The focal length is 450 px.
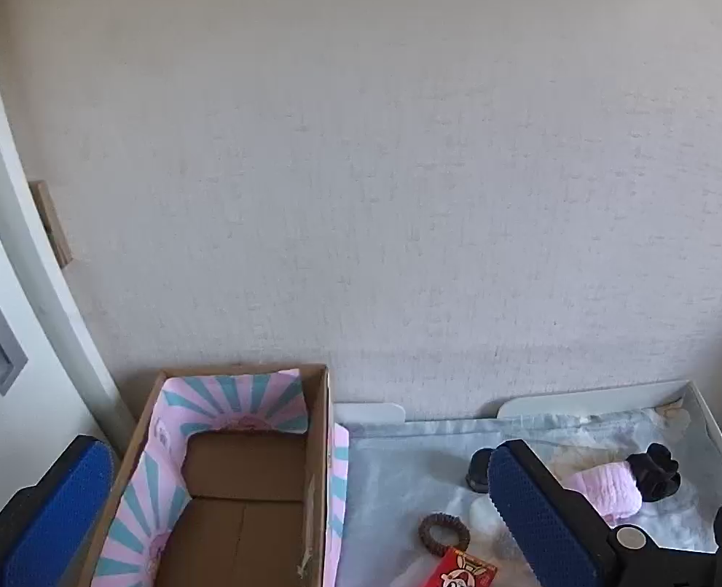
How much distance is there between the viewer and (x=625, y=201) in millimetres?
321

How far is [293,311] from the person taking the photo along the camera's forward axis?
0.383 metres

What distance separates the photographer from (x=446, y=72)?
0.890ft

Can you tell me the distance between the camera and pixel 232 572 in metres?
0.319

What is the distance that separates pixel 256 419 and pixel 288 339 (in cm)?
9.9

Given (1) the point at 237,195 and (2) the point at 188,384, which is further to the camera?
(2) the point at 188,384

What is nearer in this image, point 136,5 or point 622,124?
point 136,5

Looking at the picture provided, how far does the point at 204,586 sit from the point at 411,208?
0.354m

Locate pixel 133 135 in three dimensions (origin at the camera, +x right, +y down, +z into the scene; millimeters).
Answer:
(-165, -121, 289)

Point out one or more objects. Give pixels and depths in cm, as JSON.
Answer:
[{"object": "empty cardboard box", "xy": [228, 567], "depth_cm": 32.2}]

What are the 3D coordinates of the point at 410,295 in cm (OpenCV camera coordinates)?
(4.1, 0.2, 37.4)

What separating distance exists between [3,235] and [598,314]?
1.734 feet

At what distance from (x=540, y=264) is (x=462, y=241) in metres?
0.074

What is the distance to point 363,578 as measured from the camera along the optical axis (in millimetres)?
326

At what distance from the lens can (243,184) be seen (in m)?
0.317

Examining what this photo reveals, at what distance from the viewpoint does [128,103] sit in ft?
0.897

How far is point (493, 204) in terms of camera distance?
328 millimetres

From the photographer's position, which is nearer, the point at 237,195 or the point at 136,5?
the point at 136,5
